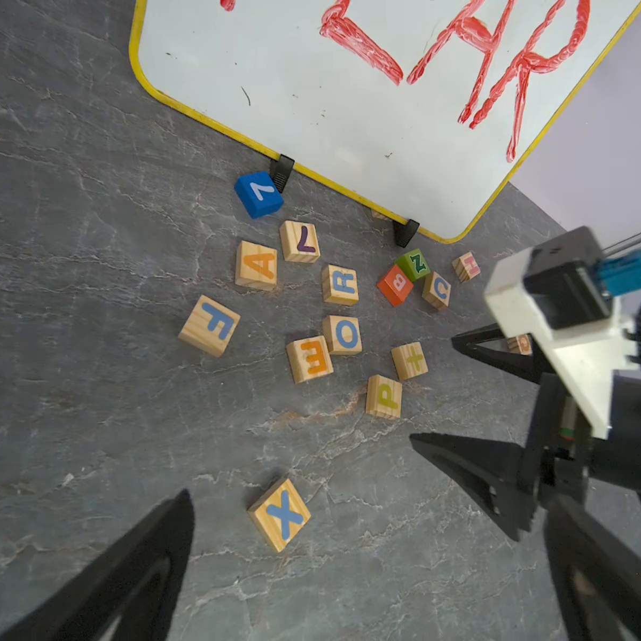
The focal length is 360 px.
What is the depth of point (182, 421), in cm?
23.8
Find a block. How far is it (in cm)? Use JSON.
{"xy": [280, 513], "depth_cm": 24.2}
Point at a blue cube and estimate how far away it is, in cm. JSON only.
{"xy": [255, 188], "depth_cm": 31.0}
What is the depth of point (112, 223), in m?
0.249
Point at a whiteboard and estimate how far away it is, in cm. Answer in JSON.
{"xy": [241, 63], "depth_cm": 27.7}
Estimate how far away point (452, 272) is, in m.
0.468
